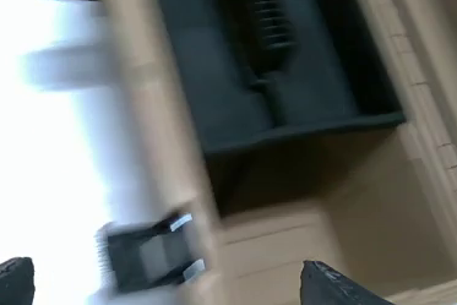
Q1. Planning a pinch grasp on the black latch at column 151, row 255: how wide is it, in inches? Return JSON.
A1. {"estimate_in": 2.5}

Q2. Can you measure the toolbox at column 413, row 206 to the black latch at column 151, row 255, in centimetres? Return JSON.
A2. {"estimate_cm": 24.6}

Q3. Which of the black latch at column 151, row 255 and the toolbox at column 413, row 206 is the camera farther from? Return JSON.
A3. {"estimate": "toolbox"}

